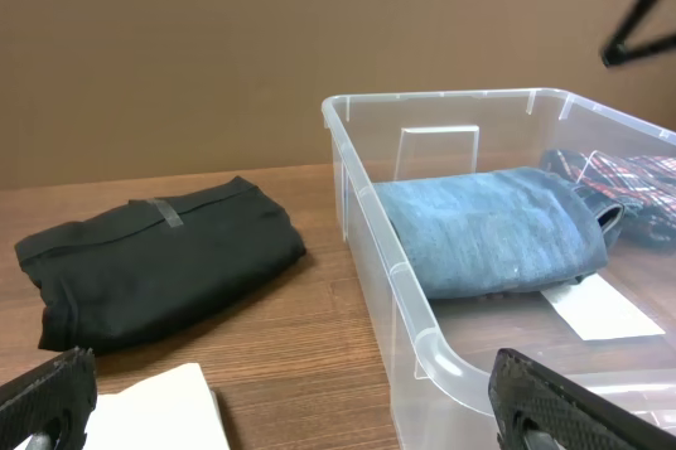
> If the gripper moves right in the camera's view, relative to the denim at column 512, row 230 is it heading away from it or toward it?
toward it
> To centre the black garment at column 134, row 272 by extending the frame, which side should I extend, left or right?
left
